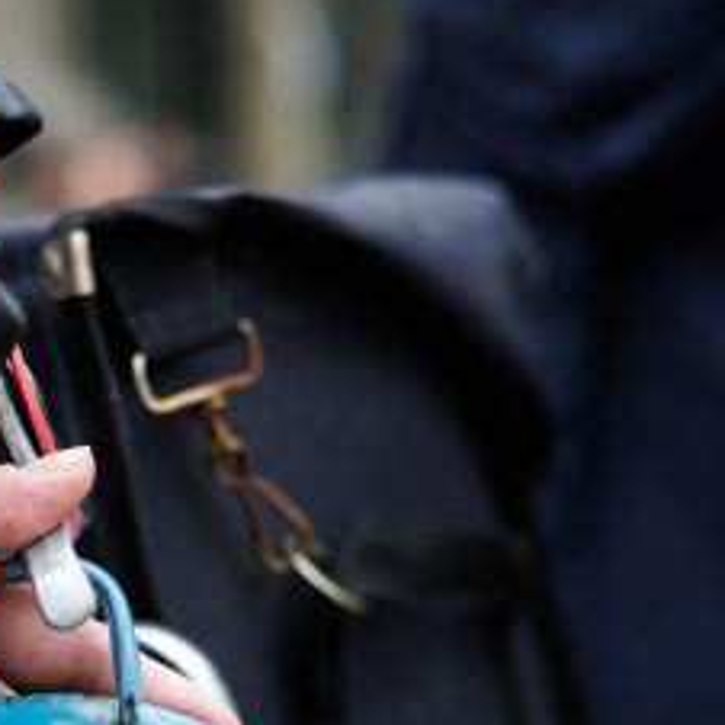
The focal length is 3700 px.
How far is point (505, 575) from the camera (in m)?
1.135
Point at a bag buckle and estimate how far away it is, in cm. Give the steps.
Location: (245, 473)
Edges: (139, 351), (357, 614)
Apparent size = sqrt((357 - 139)**2 + (614 - 351)**2) = 342 px
Real size ~ 9.4 cm
Depth = focal length * real size / apparent size = 3700 * 9.4 / 342 = 101.7 cm
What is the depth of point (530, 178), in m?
1.546
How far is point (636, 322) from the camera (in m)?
1.564
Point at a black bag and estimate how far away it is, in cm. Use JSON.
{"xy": [309, 691], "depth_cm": 105.3}
